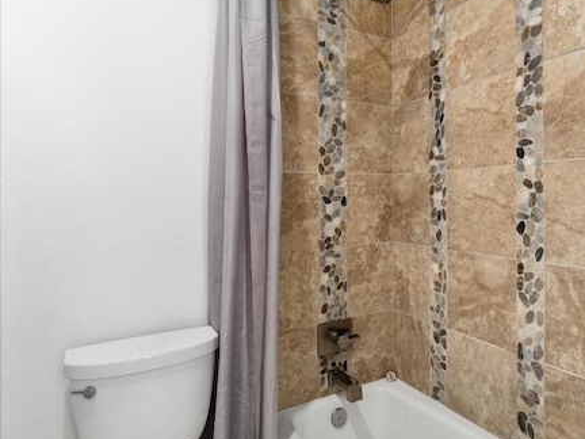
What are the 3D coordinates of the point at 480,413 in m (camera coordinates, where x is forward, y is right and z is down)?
(1.39, 0.69, 0.71)

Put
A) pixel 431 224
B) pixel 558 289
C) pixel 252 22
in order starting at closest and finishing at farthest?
pixel 558 289 < pixel 252 22 < pixel 431 224

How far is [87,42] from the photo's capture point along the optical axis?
1.34m

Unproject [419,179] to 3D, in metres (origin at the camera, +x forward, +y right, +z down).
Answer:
(1.66, 0.55, -0.17)

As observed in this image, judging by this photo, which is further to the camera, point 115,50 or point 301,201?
point 301,201

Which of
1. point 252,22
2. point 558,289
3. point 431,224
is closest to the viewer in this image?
point 558,289

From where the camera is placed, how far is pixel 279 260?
1.49 metres

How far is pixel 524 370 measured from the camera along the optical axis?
1222 millimetres

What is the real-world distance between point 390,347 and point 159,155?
1303 mm

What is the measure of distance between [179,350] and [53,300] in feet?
1.37

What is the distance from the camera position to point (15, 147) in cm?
128

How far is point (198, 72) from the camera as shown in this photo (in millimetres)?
1489

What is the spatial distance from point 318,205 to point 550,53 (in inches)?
38.0

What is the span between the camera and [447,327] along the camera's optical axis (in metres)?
1.53

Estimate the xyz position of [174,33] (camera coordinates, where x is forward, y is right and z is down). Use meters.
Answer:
(1.45, -0.41, -0.66)

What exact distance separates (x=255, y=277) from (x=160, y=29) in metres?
0.92

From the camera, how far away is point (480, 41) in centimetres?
135

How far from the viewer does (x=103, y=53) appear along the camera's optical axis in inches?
53.6

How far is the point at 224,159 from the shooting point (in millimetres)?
1436

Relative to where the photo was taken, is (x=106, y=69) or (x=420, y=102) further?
(x=420, y=102)

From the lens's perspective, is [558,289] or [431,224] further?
[431,224]

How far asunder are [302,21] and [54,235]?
1.20 meters

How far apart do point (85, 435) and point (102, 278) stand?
458 mm
